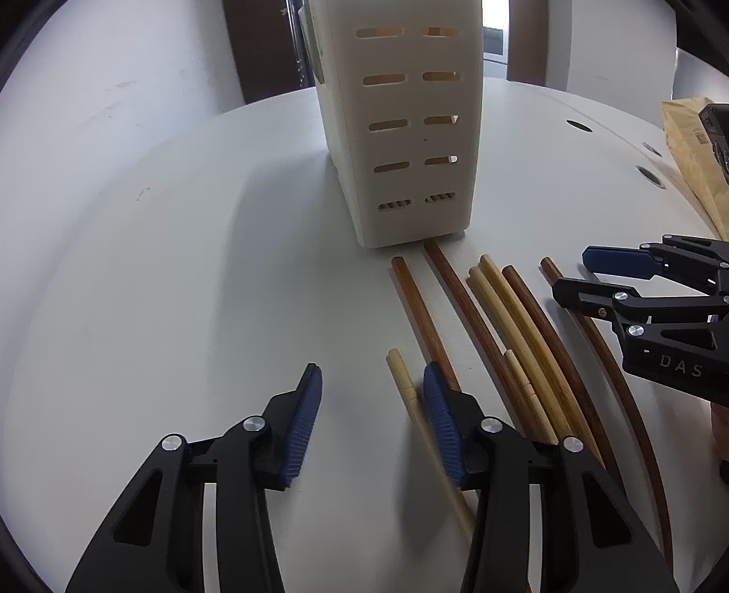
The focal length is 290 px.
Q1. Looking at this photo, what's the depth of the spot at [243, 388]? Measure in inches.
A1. 5.3

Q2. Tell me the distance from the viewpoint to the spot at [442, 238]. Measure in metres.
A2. 0.182

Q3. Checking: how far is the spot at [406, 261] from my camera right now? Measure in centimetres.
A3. 17.4

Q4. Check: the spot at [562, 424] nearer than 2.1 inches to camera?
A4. No

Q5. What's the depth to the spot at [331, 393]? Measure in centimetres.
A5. 12.8

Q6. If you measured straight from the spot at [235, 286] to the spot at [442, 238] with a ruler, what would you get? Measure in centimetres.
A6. 14.3

